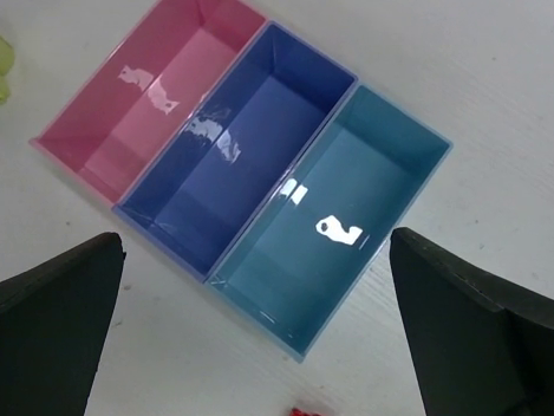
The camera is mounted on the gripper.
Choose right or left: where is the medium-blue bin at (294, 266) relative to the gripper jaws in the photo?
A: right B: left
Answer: A
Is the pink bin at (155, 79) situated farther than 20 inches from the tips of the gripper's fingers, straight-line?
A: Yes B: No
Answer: B
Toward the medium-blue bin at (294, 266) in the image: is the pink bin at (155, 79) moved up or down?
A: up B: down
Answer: B
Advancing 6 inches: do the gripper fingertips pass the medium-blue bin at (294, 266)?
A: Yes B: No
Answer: A
